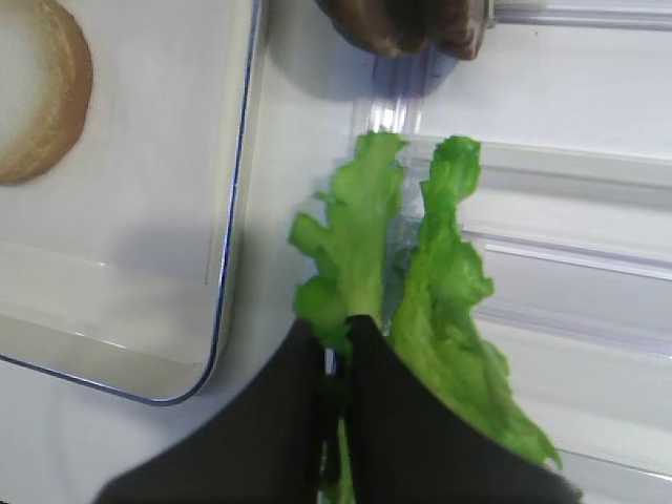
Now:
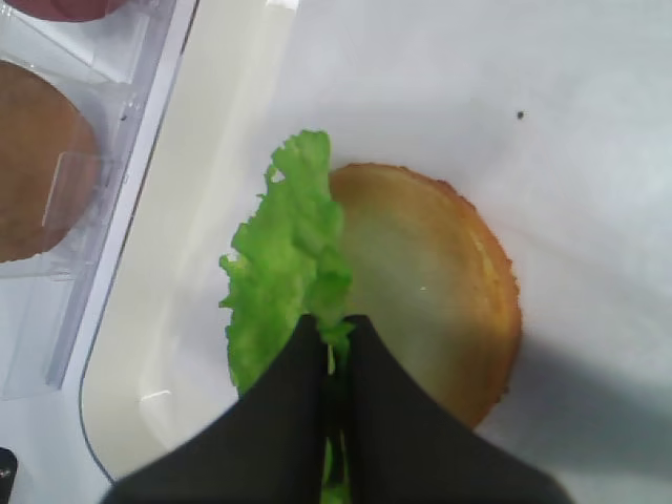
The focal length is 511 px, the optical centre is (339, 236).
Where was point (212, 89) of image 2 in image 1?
out of view
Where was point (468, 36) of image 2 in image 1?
out of view
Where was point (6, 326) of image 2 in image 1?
out of view
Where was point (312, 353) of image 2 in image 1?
on the gripper
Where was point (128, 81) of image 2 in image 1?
out of view
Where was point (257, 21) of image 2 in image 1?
out of view
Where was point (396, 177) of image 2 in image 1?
out of view
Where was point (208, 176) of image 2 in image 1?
out of view
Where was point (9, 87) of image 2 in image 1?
out of view
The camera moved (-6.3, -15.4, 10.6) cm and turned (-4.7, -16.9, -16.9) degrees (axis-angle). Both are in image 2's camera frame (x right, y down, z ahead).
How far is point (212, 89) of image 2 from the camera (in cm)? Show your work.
Same point in image 1: out of view, so can't triangulate
Depth by eye ≈ 20.9 cm
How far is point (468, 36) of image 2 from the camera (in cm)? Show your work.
Same point in image 1: out of view, so can't triangulate
Depth by eye ≈ 15.8 cm
